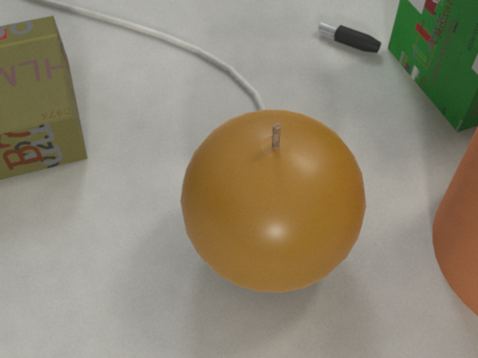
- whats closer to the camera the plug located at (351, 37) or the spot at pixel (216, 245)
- the spot at pixel (216, 245)
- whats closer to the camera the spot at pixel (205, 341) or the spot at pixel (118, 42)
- the spot at pixel (205, 341)
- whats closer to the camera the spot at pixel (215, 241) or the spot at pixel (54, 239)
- the spot at pixel (215, 241)
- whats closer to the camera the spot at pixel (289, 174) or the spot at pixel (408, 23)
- the spot at pixel (289, 174)
